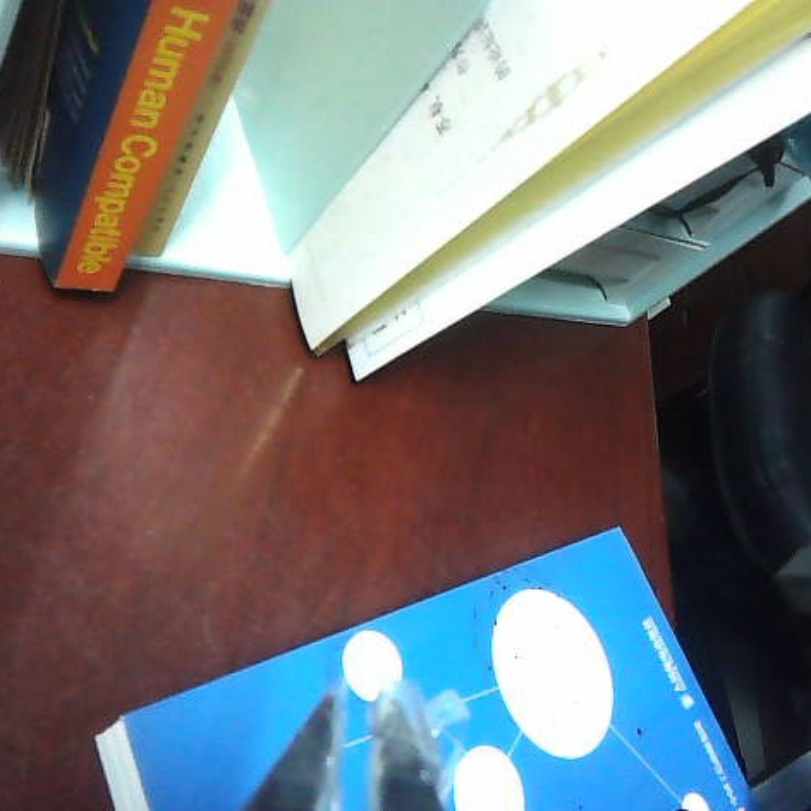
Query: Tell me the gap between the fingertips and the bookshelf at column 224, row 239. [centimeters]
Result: 26.7 cm
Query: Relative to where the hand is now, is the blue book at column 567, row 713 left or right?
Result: Right
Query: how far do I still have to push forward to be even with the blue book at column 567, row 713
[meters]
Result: 0.141 m
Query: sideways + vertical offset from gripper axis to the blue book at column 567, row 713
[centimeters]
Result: 5.9 cm to the right, then 16.4 cm down
